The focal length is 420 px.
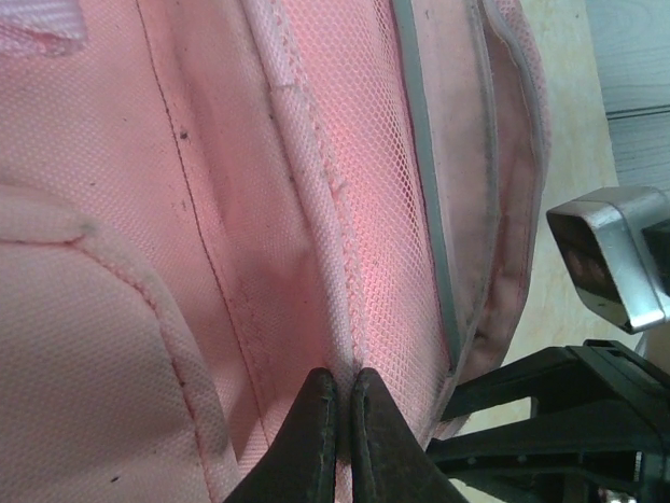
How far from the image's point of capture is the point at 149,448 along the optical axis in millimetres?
90

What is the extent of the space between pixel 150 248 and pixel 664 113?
2.062ft

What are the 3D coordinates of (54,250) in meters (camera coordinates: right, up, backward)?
(-0.055, 0.000, -0.082)

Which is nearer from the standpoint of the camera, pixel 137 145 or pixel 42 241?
pixel 42 241

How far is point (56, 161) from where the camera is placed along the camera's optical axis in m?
0.093

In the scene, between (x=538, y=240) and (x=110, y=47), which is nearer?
(x=110, y=47)

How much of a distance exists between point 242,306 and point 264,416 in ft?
0.105

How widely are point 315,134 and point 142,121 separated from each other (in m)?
0.050

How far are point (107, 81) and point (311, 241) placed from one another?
6.7cm

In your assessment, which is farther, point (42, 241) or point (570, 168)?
point (570, 168)

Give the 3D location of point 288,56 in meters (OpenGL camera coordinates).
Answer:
(-0.010, 0.043, -0.092)

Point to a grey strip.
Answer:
(422, 176)

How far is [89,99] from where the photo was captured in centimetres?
10.2

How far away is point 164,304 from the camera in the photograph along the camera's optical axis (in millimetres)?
93

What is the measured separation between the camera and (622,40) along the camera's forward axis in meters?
0.507

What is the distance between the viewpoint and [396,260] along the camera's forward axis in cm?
11.4

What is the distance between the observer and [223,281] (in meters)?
0.121

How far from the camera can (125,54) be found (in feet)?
0.361
